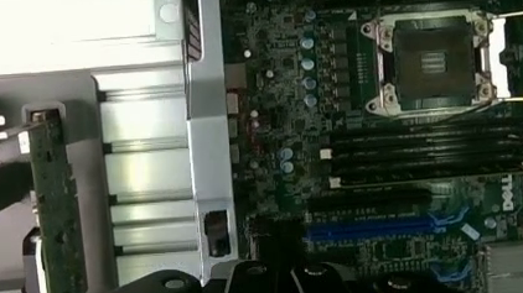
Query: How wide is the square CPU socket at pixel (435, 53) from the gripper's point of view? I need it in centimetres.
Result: 5.9 cm wide.
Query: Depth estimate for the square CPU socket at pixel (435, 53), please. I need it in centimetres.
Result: Around 35.4 cm.
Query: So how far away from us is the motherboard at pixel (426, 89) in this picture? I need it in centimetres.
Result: The depth is 35.4 cm.
